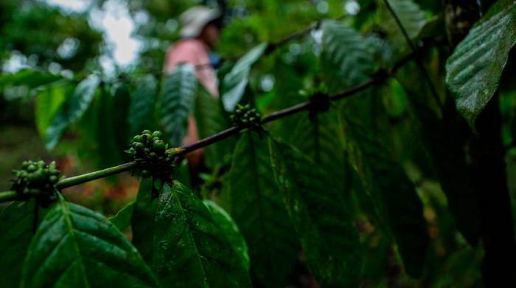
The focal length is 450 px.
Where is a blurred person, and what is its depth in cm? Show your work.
Position in the image: (199, 57)
Endpoints: (192, 168), (199, 6)
Size in the image = √((199 − 192)² + (168 − 6)²) = 162 px
Physical size ≈ 92.9 cm
Distance from the camera = focal length × physical size / size in the image = 450 × 92.9 / 162 = 258.1 cm
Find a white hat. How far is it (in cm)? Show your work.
Position in the image: (196, 20)
Endpoints: (179, 32), (214, 9)
Size in the image = √((214 − 179)² + (32 − 9)²) = 42 px
Physical size ≈ 26.4 cm
Distance from the camera = focal length × physical size / size in the image = 450 × 26.4 / 42 = 282.9 cm
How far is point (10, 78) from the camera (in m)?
1.033
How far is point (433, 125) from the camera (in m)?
0.917
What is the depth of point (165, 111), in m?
1.022
